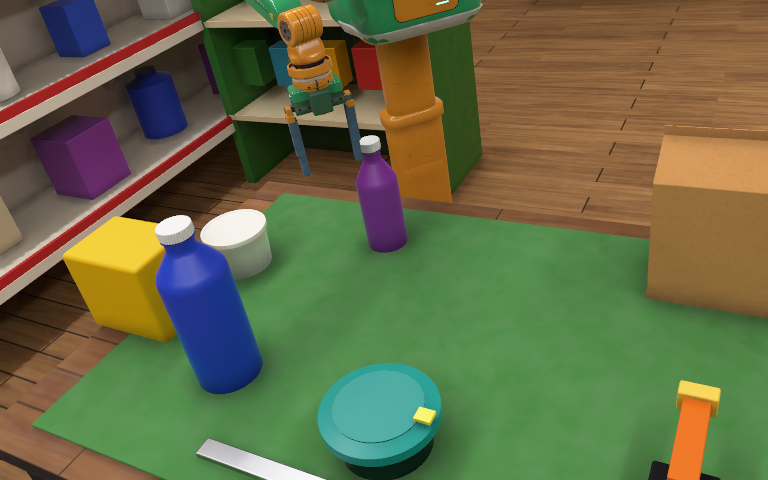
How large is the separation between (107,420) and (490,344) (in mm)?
587

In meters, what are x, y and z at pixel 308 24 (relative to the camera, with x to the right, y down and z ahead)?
(-0.111, -0.318, 1.012)

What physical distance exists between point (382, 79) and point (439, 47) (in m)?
1.091

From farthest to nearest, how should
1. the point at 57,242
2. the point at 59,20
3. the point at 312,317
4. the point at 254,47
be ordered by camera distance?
the point at 254,47, the point at 59,20, the point at 57,242, the point at 312,317

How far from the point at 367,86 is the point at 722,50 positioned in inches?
84.51

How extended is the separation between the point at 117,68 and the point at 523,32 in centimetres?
281.7

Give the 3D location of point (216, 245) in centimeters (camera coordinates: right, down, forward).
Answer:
(-30.2, 1.0, 123.5)

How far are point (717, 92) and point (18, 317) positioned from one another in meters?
3.294

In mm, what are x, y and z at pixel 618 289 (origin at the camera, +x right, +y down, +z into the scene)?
(371, 78, 1085)

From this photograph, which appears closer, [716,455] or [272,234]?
[716,455]

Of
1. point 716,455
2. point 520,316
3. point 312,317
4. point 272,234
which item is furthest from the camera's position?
point 272,234

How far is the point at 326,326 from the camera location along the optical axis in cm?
112.8

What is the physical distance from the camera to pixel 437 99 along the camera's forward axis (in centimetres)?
170.4

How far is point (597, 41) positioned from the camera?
415.6 centimetres

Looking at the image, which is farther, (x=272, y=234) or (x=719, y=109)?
(x=719, y=109)

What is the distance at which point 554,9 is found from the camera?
4798 mm

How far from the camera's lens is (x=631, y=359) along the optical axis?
3.149ft

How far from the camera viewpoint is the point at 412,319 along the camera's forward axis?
43.59 inches

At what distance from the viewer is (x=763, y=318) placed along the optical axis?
0.983 metres

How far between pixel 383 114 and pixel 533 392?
0.929m

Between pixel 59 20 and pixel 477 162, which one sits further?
pixel 477 162

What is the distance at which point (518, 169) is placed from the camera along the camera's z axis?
303.3 centimetres

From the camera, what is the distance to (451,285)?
3.817 feet
